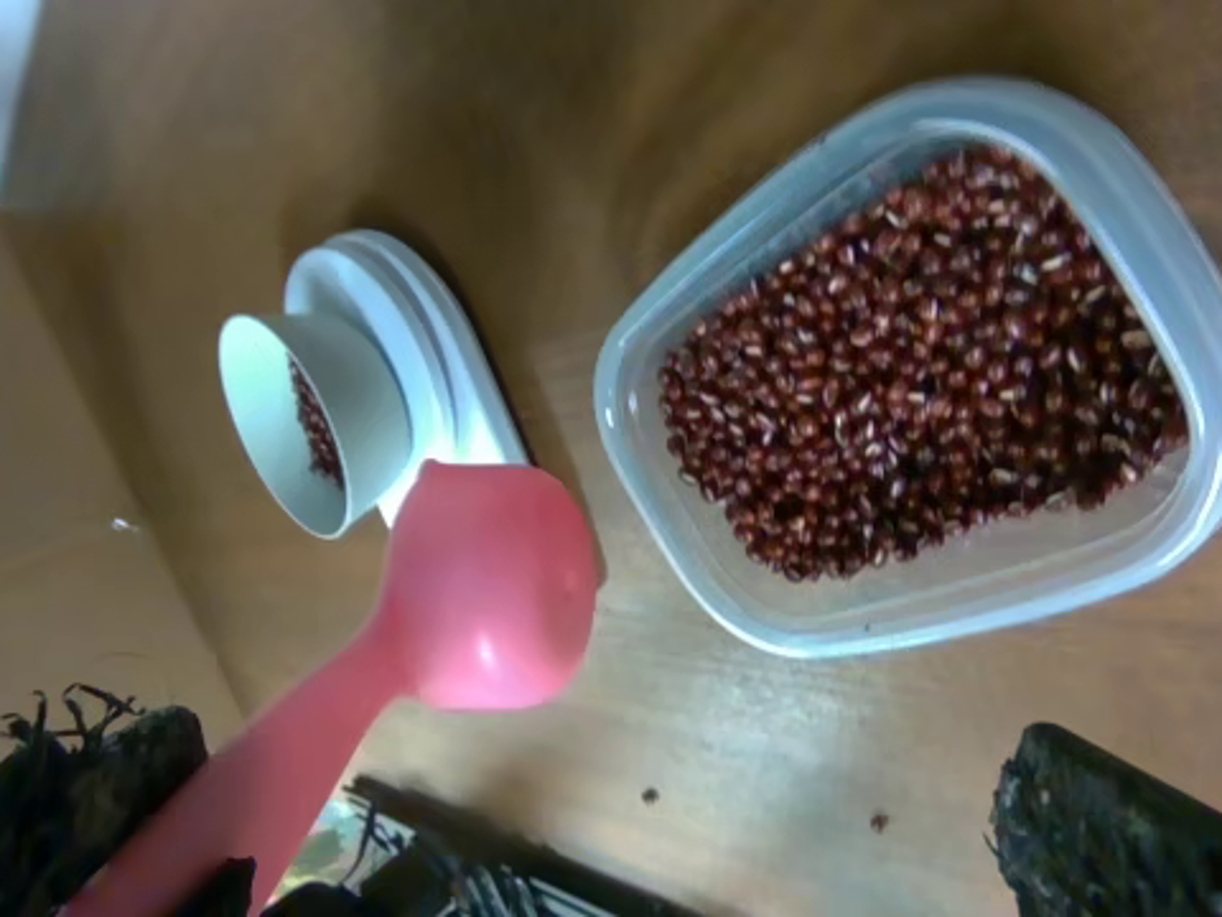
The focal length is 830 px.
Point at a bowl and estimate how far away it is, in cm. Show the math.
Pixel: (1039, 564)
Edge pixels: (789, 164), (1062, 609)
Size in pixels = √((1062 - 789)² + (609 - 164)²) = 522 px
True size ≈ 11.5 cm
Distance = focal length × true size / size in pixels = 830 × 11.5 / 522 = 18.3 cm
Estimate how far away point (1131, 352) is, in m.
0.188
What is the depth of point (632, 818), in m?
0.502
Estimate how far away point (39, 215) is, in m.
0.883
